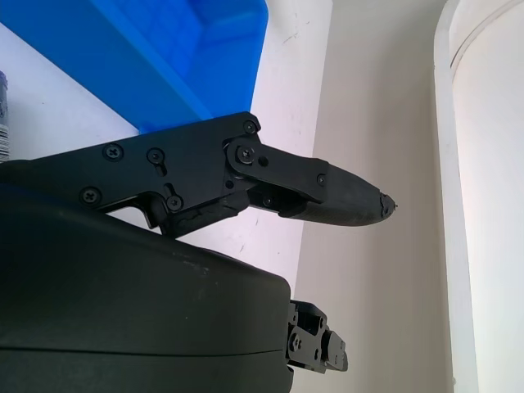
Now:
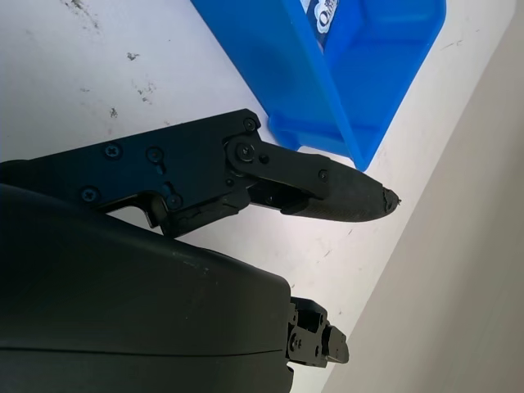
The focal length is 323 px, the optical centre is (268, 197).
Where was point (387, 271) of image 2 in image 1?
[303, 247]
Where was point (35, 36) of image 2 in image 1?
out of view
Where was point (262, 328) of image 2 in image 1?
on the gripper
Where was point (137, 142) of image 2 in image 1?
on the gripper
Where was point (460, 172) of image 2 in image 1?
[333, 143]
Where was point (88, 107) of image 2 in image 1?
out of view
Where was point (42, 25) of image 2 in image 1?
out of view
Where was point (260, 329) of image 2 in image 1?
on the gripper
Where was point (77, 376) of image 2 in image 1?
on the gripper
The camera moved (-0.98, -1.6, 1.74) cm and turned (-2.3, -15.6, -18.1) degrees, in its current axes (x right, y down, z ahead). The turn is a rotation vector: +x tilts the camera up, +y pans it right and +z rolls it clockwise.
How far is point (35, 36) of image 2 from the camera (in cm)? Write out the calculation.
Match in image 1: out of view, so can't triangulate
Estimated depth ≈ 14.9 cm
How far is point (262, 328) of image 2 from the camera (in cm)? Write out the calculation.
Match in image 1: it moves with the camera, so can't triangulate
Estimated depth ≈ 8.4 cm
